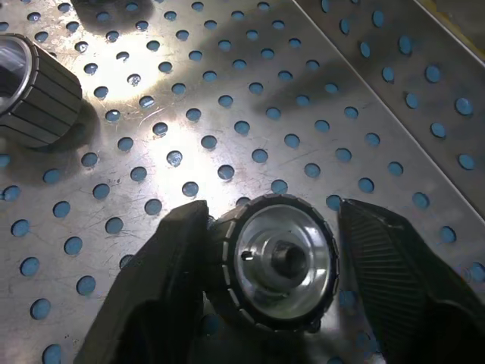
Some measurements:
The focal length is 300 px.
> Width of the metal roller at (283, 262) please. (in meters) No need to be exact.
0.04 meters.
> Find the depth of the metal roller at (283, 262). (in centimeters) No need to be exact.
8 centimeters.
